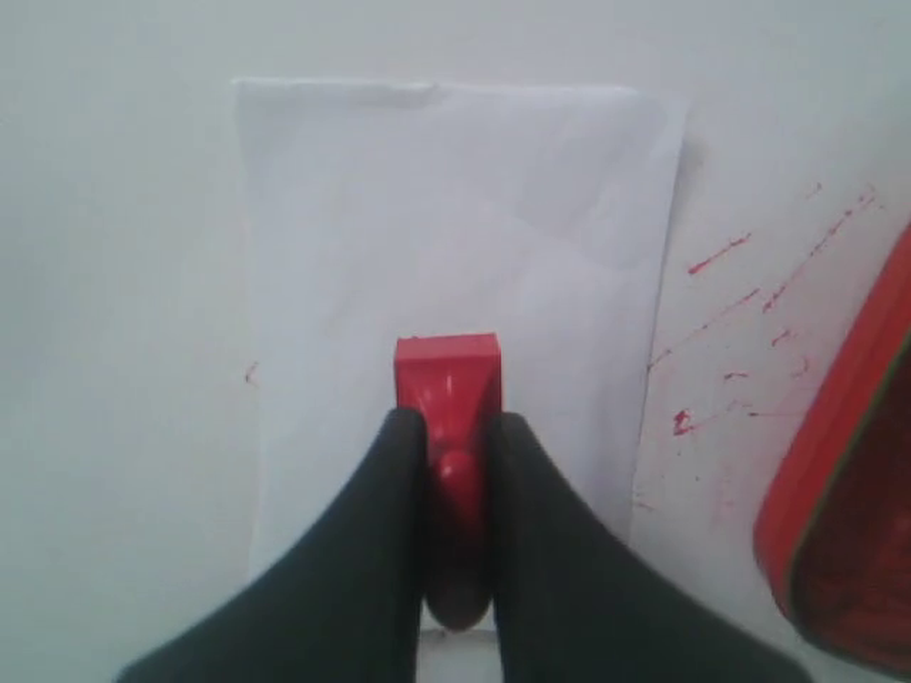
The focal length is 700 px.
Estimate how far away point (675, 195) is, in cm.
17.9
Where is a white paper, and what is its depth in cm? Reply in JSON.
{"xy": [419, 209], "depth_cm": 17.8}
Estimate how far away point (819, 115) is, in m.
0.18
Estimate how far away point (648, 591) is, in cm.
7.0
